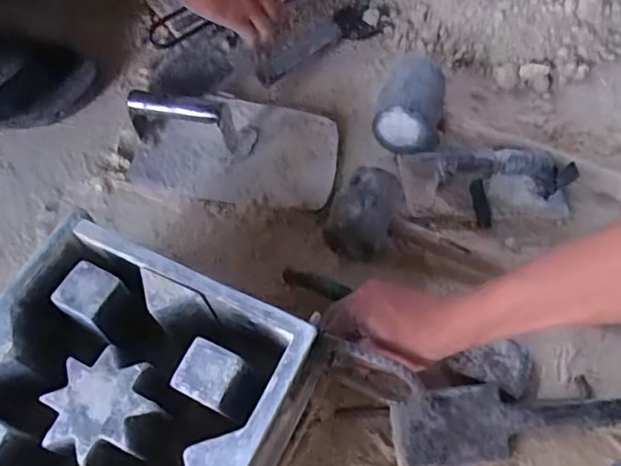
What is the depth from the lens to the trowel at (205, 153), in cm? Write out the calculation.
Edge pixels: (132, 123), (339, 141)
Real size across the line of sight ≈ 22.8 cm
Size in pixels = √((339 − 132)² + (141 − 123)²) = 208 px
Focal length ≈ 560 px
Depth = focal length × real size ÷ size in pixels = 560 × 22.8 ÷ 208 = 61.4 cm
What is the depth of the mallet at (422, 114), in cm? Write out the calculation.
Edge pixels: (386, 80), (547, 198)
Real size across the line of sight ≈ 21.6 cm
Size in pixels = √((547 − 386)² + (198 − 80)²) = 200 px
Depth = focal length × real size ÷ size in pixels = 560 × 21.6 ÷ 200 = 60.5 cm
